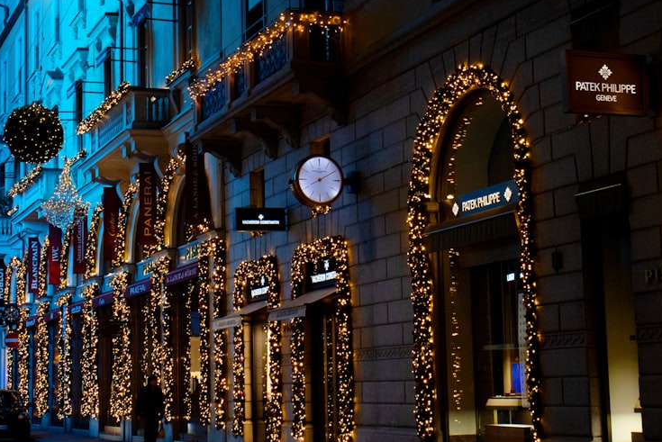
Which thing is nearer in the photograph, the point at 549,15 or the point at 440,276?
the point at 549,15

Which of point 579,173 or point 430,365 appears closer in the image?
point 579,173

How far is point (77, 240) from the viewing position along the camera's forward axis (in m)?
40.7

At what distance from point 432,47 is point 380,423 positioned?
6.18 metres

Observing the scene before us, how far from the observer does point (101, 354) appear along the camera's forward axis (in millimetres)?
38215

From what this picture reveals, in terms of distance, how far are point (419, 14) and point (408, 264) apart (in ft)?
12.9

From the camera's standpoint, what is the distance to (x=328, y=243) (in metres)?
21.7

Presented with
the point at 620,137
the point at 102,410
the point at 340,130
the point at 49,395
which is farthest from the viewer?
the point at 49,395

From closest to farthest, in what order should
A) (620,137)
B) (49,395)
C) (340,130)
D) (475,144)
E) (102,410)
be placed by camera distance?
(620,137)
(475,144)
(340,130)
(102,410)
(49,395)

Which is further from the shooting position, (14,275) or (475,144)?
(14,275)

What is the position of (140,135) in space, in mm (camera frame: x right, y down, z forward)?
(-5014, -2248, 31716)

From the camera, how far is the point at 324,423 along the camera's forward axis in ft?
74.3

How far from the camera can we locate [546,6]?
15.8 meters

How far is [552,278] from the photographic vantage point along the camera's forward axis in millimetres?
15468

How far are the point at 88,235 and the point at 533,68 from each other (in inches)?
1030

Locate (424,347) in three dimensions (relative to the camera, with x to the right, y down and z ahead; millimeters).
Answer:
(1426, 1933, 18311)

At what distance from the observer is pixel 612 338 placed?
14639 millimetres

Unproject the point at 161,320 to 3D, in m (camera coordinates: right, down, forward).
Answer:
(-4.46, 2.61, 31.83)

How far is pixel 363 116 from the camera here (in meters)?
21.0

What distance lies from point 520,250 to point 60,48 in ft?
104

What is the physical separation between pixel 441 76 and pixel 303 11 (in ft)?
13.2

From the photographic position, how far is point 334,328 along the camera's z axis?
2213 cm

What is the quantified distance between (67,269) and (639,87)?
32.4 metres
